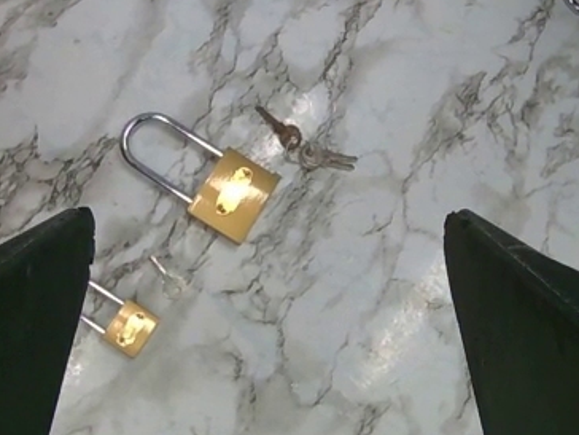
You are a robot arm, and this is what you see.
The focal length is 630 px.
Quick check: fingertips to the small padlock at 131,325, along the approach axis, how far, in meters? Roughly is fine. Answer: approximately 0.09 m
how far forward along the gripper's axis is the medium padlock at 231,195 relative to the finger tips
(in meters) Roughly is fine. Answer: approximately 0.18 m
